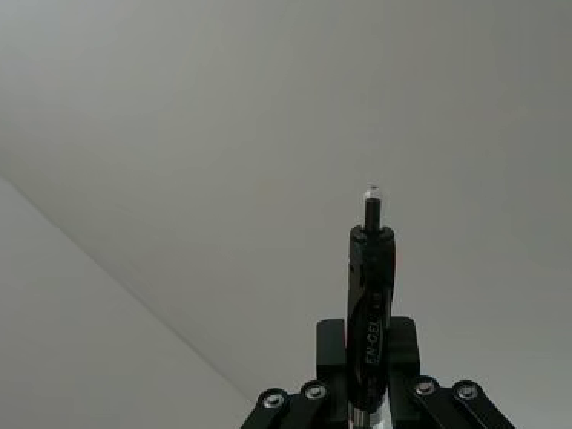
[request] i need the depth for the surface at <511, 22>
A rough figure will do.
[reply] about 27cm
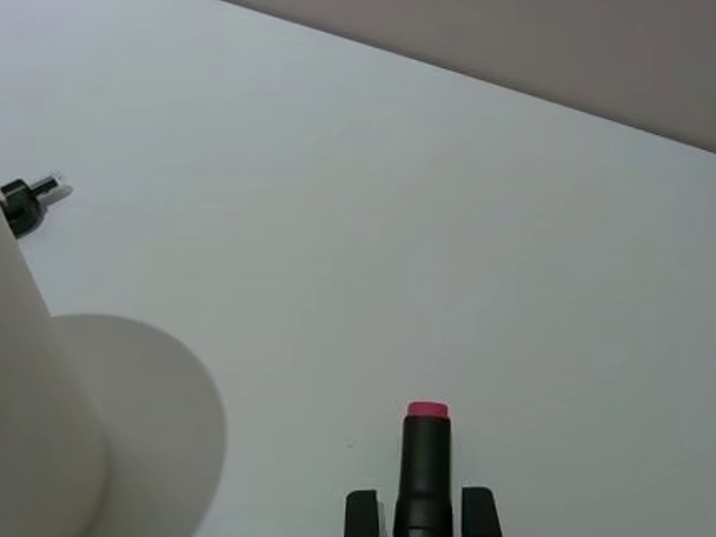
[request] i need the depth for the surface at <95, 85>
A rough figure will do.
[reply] about 29cm
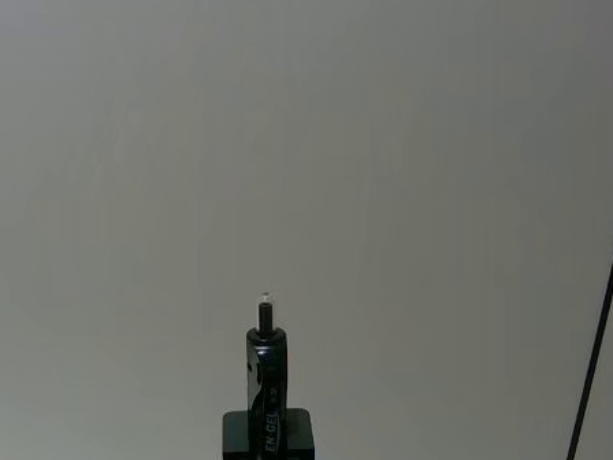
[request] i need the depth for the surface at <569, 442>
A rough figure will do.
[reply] about 36cm
